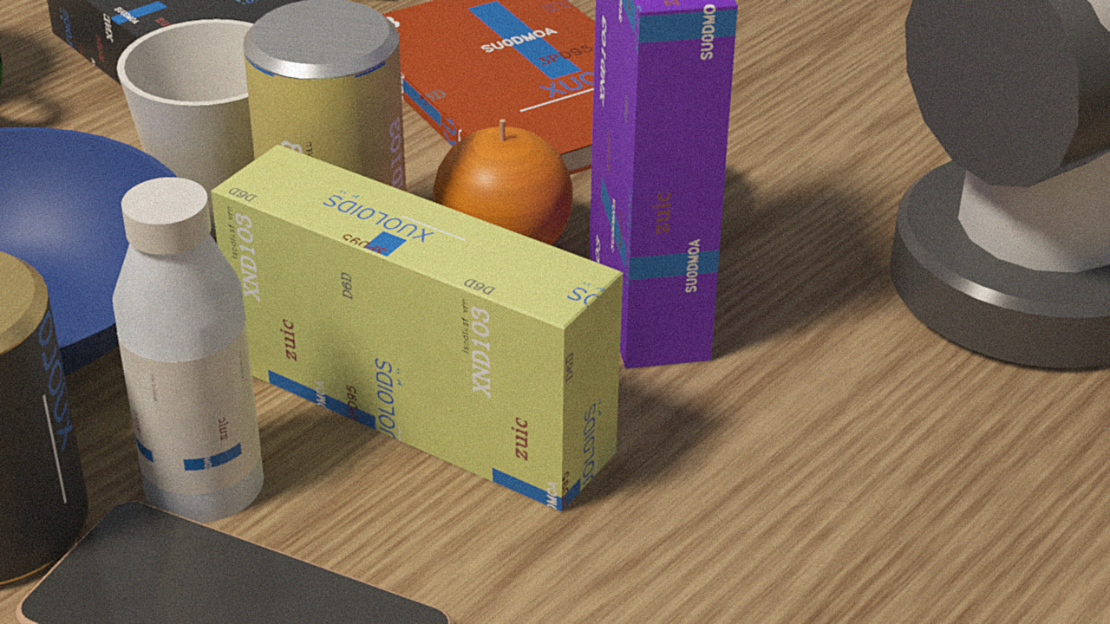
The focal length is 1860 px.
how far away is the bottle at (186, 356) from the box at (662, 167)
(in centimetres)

20.3 cm.

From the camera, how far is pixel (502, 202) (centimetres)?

82.4 cm.

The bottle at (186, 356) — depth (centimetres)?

67.4 cm.

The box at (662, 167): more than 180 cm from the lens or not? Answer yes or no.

No.

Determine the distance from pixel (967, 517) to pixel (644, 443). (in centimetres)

13.2 cm.

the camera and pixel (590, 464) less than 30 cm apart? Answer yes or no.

No.

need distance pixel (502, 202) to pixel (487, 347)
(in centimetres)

13.7 cm.

